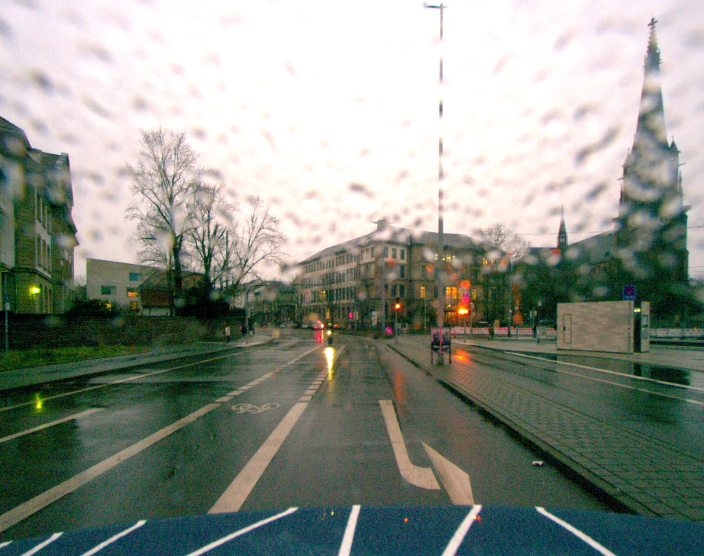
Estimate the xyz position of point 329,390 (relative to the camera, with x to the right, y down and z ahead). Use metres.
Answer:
(-0.57, 2.90, 8.86)

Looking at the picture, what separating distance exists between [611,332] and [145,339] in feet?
102

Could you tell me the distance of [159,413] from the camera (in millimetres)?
6956

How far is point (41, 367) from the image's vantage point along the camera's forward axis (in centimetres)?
1315

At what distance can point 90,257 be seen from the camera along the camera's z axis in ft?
254

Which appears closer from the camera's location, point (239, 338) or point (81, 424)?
point (81, 424)

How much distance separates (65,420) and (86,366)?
9.27m

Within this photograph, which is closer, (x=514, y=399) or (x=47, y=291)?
(x=514, y=399)

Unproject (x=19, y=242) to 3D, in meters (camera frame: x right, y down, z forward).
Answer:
(-28.55, -2.90, 32.00)

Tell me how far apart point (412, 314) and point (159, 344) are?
54.6 metres

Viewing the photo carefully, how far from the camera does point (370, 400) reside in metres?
7.55

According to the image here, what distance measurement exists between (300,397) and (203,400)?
225 cm

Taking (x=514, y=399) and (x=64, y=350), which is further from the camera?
(x=64, y=350)

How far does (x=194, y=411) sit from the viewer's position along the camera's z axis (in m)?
7.07

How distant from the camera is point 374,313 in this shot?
6934cm

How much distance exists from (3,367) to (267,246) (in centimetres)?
2563

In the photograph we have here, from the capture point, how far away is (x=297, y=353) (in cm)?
2078

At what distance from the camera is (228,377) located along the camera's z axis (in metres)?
11.8

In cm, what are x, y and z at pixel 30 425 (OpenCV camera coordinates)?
(-584, 268, 630)

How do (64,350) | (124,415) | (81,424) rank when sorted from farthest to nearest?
1. (64,350)
2. (124,415)
3. (81,424)

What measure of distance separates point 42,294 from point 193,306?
16681mm

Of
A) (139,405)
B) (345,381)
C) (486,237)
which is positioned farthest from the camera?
(486,237)

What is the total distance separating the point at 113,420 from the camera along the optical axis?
6505 mm
